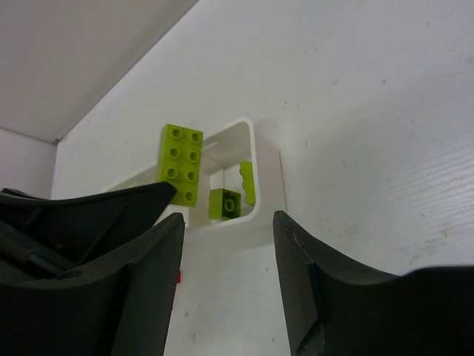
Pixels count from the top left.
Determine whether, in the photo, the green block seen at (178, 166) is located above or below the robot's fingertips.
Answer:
Above
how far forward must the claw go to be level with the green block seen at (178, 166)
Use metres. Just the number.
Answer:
0.073
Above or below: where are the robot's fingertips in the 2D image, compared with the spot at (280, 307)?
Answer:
Above
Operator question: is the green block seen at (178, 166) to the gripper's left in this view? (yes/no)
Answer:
Yes
